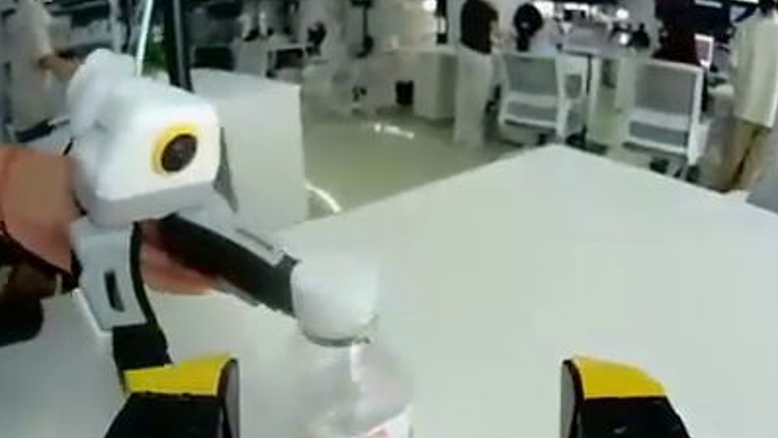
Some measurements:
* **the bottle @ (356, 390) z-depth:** 148mm
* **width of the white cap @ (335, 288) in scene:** 30mm
